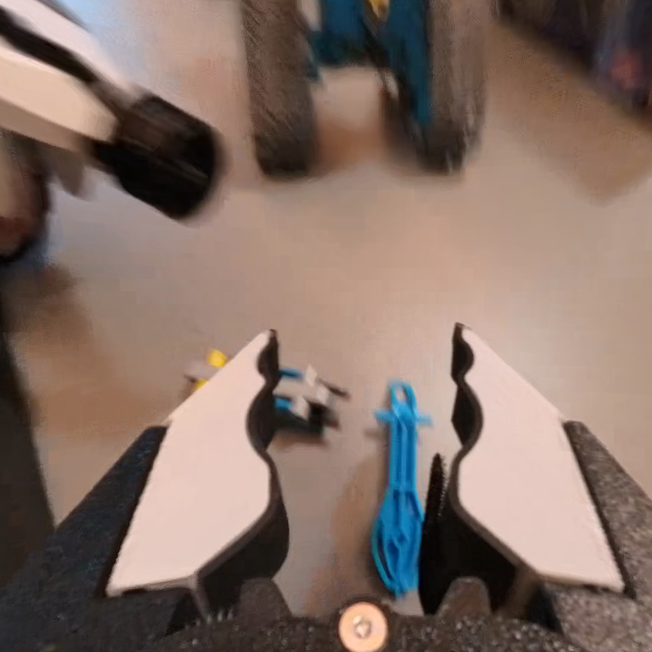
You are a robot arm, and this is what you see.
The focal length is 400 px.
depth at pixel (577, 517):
6.1 centimeters
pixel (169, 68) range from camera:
37.0 centimeters
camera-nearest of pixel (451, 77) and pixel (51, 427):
pixel (51, 427)
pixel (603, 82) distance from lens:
37.3 centimeters
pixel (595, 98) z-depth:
36.7 centimeters
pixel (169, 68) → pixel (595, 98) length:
36.9 centimeters
